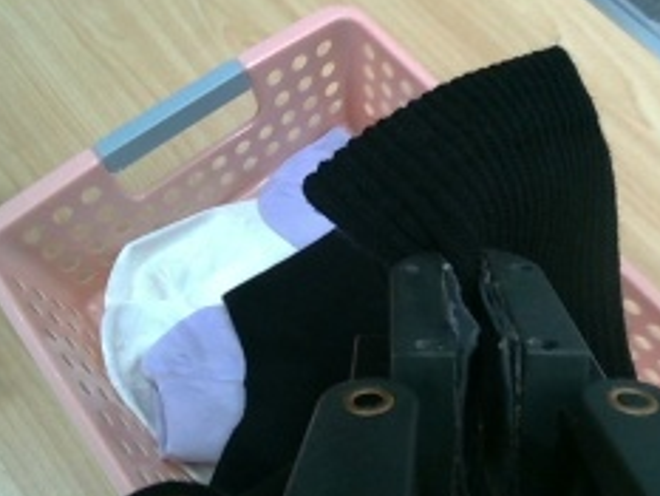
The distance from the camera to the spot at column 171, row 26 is 43 centimetres.
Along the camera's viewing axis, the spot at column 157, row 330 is 33 centimetres out.
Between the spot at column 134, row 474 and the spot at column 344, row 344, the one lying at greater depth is the spot at column 344, row 344.
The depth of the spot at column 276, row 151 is 36 centimetres.
